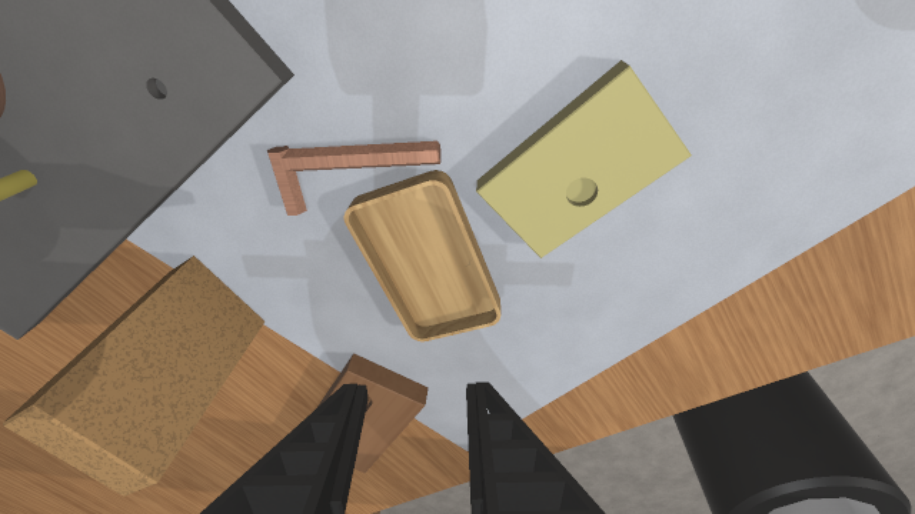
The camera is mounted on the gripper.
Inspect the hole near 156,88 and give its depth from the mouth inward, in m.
0.005
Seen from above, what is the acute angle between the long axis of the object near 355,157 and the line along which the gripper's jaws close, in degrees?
5
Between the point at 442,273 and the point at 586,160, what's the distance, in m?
0.074
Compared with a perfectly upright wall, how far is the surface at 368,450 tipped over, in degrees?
90
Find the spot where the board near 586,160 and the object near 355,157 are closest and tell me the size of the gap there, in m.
0.015
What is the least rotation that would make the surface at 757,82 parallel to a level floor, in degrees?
0
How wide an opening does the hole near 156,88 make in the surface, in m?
0.007
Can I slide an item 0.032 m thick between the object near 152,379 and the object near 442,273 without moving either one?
yes
